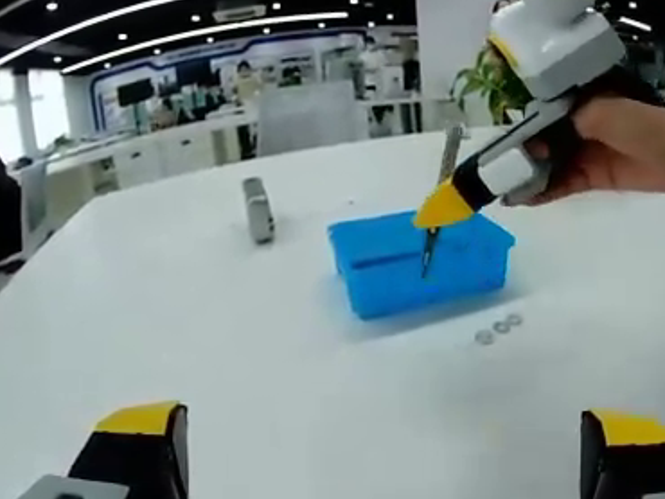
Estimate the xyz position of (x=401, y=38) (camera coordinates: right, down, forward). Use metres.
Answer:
(0.853, -2.812, 4.441)

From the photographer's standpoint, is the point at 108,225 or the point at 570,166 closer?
the point at 570,166

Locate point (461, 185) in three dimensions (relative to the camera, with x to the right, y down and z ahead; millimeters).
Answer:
(82, -41, 230)

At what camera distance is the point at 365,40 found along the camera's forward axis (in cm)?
468.7

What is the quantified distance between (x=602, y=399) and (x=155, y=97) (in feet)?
18.569

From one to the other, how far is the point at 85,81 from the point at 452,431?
22.277ft

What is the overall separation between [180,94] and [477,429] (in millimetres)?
5548

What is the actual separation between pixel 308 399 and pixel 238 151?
329.7cm

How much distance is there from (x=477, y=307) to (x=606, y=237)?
0.249 meters

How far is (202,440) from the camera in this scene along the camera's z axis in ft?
0.785

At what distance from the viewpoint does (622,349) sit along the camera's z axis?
0.240 m

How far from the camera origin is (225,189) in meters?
0.840

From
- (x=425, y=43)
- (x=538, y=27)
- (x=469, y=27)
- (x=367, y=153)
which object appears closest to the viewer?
(x=538, y=27)

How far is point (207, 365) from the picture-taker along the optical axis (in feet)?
1.034

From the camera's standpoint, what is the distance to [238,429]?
248mm

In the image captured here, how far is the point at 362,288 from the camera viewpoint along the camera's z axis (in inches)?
12.95

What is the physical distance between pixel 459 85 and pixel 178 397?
0.814 meters

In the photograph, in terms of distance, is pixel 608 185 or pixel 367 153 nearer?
pixel 608 185

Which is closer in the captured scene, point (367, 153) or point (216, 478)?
point (216, 478)

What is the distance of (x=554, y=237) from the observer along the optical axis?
1.428ft

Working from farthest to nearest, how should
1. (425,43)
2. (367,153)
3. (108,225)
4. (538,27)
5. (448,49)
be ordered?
(425,43), (448,49), (367,153), (108,225), (538,27)

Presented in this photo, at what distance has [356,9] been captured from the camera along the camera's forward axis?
14.788ft

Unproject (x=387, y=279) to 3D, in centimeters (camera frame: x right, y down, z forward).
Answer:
(4.7, 2.6, 32.7)
